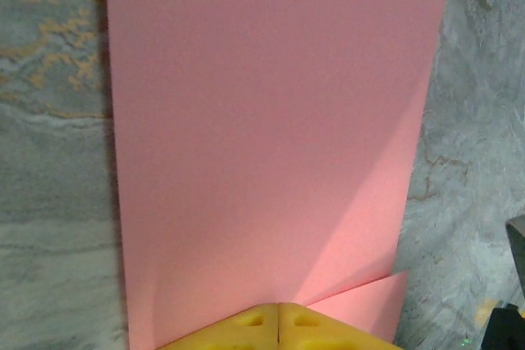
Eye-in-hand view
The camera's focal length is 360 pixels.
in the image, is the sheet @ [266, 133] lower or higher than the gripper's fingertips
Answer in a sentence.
In the image, the sheet @ [266, 133] appears higher than the gripper's fingertips.
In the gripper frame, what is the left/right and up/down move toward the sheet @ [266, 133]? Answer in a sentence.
The gripper should go 0.2 cm to the left and 4.8 cm up.
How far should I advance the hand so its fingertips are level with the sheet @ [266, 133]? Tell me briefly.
0.8 cm.
